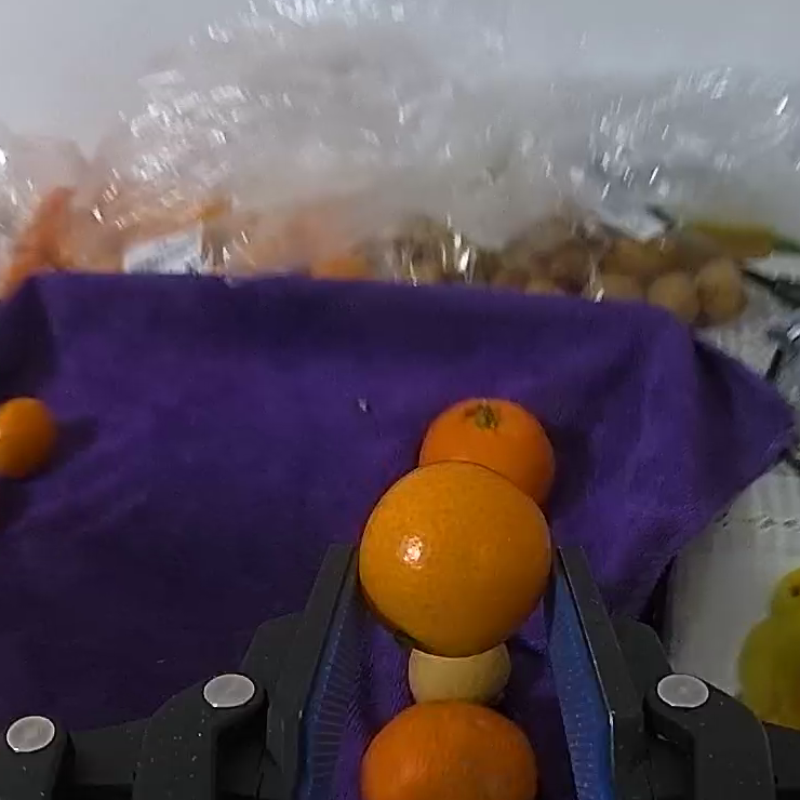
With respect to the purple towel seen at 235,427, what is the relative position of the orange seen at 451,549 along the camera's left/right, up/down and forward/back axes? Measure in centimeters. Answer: right by 8.7, down by 1.1, back by 15.5
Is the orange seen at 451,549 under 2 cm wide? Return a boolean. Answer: false
